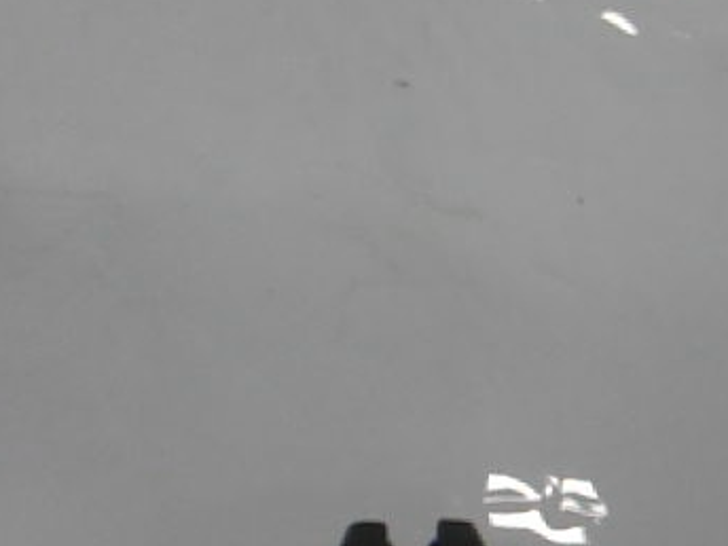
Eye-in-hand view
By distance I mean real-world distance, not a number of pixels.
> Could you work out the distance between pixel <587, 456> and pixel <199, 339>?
2.4 in
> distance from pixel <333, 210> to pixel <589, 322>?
1.7 in
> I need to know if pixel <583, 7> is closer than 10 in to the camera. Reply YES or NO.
YES
